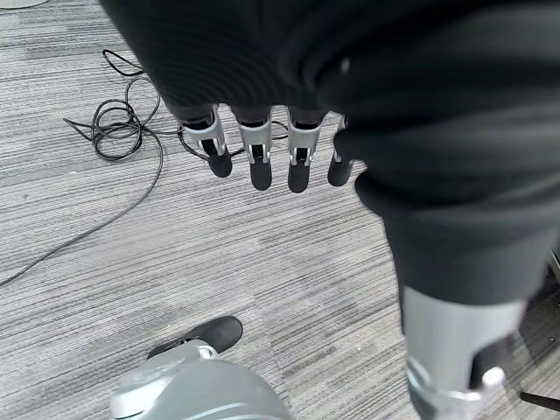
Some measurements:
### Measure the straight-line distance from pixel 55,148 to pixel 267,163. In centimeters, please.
65.0 centimeters.

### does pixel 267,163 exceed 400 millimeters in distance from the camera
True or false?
False.

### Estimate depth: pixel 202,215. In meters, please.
0.630 meters.

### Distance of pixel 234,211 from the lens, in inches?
25.6 inches.

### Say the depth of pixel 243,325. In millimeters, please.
589 millimeters.

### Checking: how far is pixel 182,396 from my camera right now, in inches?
8.6 inches.

